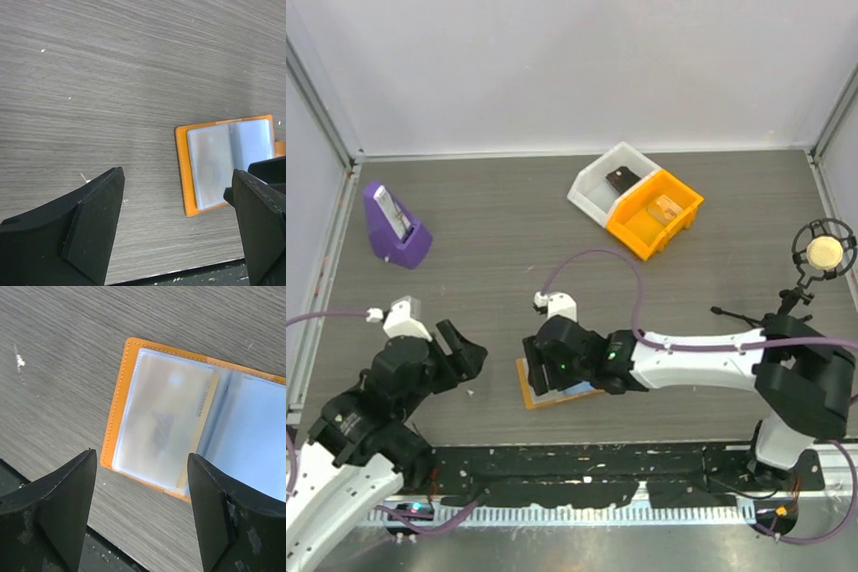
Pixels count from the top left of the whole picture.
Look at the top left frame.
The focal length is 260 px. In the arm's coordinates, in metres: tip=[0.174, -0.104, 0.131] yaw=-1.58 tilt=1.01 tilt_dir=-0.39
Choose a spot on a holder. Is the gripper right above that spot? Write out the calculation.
Holder: pixel (227, 161)
Spot straight below the gripper: (113, 165)
Offset right in the image ≈ 0.140 m
Offset up in the image ≈ 0.002 m
Image right, in the arm's axes = (cos(yaw), sin(yaw)) = (cos(-1.58), sin(-1.58)) = (-0.009, -1.000)
Image up, in the arm's axes = (-sin(yaw), cos(yaw)) = (1.000, -0.009)
Move = offset right * image right + offset up * image up = 0.140 * (-0.009, -1.000) + 0.002 * (1.000, -0.009) = (0.001, -0.140) m
Goal = tip + move = (0.174, -0.104) + (0.001, -0.140) = (0.175, -0.244) m
Distance to move = sqrt(0.001^2 + (-0.140)^2) = 0.140 m
Lined up (within 0.02 m)? 0.140 >= 0.02, so no
